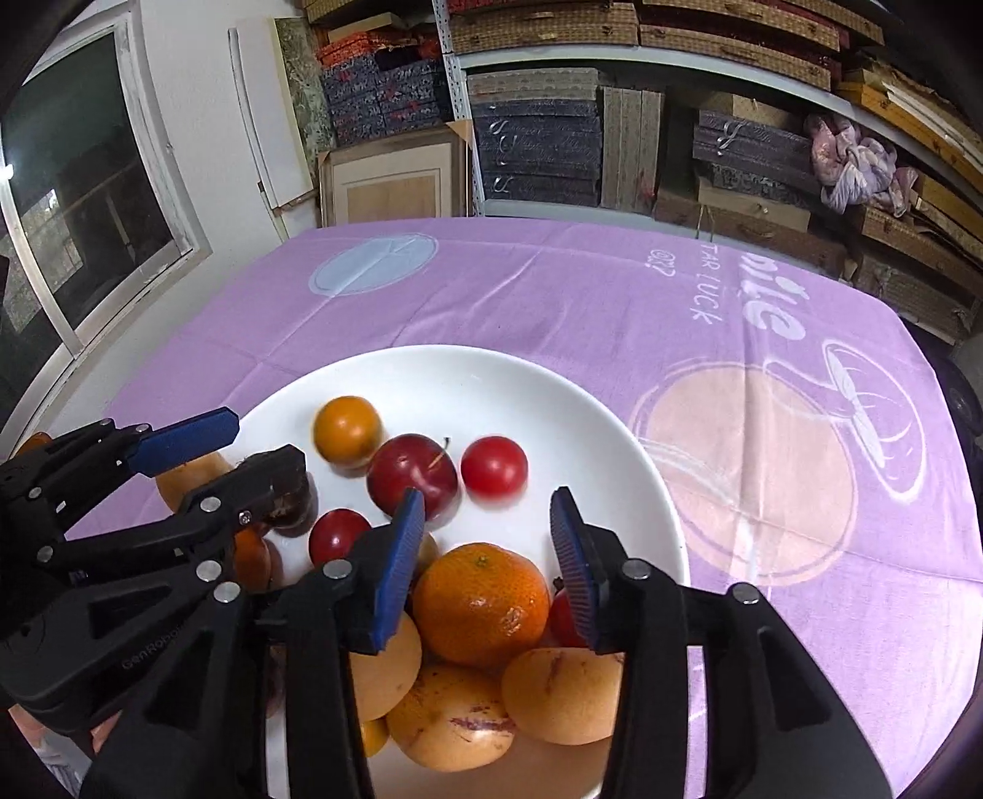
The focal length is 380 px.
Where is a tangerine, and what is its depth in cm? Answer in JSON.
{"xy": [481, 606], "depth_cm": 10.6}
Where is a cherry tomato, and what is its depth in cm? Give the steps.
Position in the image: (495, 468)
Opposite edges: (490, 435), (498, 504)
Apparent size = √((498 − 490)² + (504 − 435)²) = 69 px
Physical size ≈ 3.2 cm
Depth = focal length × physical size ÷ apparent size = 380 × 3.2 ÷ 69 = 17.6 cm
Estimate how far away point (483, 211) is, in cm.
116.6
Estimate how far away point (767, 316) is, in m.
0.261
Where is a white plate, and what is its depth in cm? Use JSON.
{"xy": [615, 431], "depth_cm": 16.2}
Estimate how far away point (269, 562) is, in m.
0.153
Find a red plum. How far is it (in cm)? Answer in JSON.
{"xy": [413, 477], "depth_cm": 15.6}
